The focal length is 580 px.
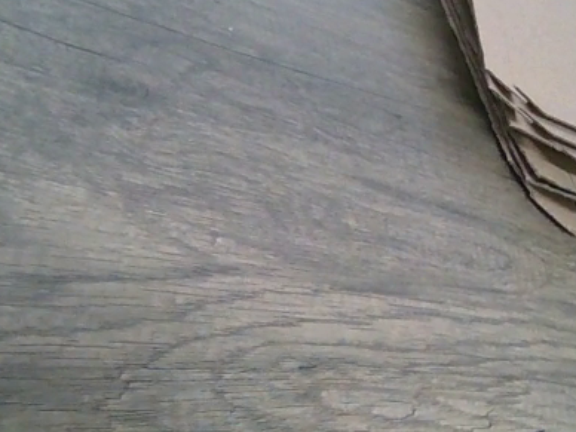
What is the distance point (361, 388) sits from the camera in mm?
236

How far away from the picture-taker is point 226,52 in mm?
309

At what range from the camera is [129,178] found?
232 millimetres

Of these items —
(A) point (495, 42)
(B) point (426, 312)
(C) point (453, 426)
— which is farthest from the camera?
(A) point (495, 42)

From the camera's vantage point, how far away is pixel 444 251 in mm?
314

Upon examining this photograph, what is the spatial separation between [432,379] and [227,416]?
0.105 m

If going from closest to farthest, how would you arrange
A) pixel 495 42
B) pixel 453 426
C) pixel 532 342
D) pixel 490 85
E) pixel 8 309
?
pixel 8 309, pixel 453 426, pixel 532 342, pixel 490 85, pixel 495 42

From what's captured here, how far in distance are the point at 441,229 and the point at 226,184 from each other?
0.130 meters

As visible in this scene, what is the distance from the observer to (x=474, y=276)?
316 millimetres

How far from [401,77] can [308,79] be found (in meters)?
0.084

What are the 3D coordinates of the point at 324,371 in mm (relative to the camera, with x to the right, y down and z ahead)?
(14, 62, 230)

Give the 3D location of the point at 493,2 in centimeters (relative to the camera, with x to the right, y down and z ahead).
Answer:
(15.5, -16.1, 46.4)

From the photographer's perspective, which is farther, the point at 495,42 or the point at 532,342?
the point at 495,42

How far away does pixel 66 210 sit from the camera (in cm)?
20.9

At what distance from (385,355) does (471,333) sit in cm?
6.0

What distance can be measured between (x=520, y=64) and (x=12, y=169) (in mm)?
355

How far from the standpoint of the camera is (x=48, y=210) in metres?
0.205

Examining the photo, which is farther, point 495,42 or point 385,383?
point 495,42

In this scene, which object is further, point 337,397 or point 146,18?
point 146,18

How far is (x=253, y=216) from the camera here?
25.6 cm

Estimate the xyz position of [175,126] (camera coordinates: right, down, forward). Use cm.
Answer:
(-5.0, -3.9, 26.1)

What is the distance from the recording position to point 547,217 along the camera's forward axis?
390mm

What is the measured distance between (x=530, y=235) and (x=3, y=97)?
11.95 inches
